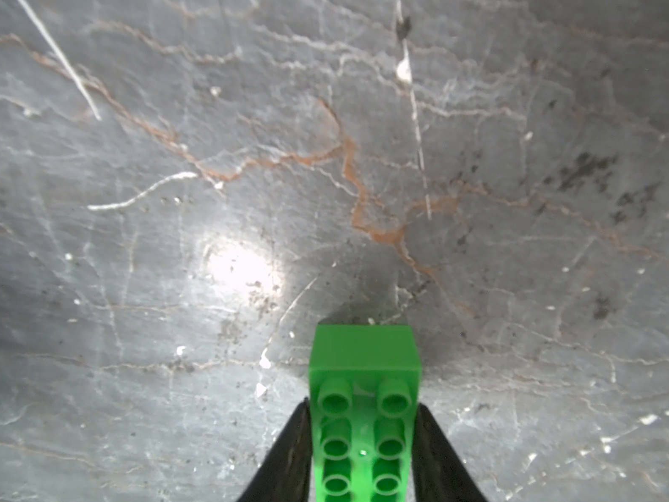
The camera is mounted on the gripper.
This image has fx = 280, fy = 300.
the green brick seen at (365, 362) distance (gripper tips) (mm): 27
